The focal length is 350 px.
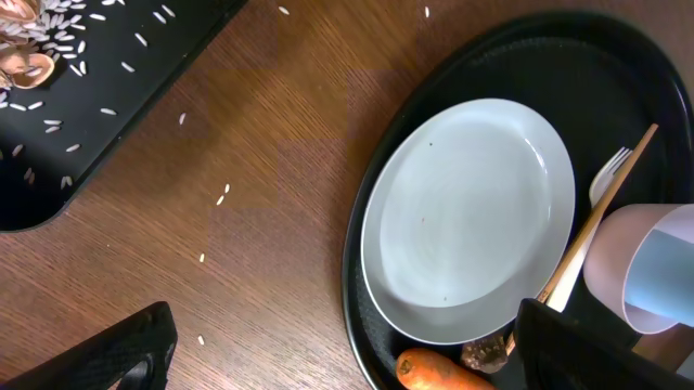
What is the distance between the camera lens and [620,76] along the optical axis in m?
0.29

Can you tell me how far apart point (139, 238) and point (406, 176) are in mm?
175

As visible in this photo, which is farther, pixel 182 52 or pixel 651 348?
pixel 651 348

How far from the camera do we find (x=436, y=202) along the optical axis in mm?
263

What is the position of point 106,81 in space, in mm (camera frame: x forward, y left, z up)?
(182, 126, 60)

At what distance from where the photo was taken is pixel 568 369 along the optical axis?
74 millimetres

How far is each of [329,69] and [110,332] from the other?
0.19 m

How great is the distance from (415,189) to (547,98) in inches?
5.23

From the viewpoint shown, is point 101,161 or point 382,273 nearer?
point 101,161

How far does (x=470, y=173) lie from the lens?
26.8 cm

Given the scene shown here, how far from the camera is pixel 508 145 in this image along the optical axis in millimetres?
271

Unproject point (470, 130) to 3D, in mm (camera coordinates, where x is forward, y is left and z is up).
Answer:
(257, -89, 48)

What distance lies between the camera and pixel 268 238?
23.3 centimetres

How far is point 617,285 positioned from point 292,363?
27.3cm

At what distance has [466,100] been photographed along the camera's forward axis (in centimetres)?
25.5

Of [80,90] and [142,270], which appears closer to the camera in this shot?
[80,90]

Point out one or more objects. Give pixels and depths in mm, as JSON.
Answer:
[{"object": "shallow black tray", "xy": [110, 99], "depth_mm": 184}]

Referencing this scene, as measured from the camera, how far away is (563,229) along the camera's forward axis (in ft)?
0.96
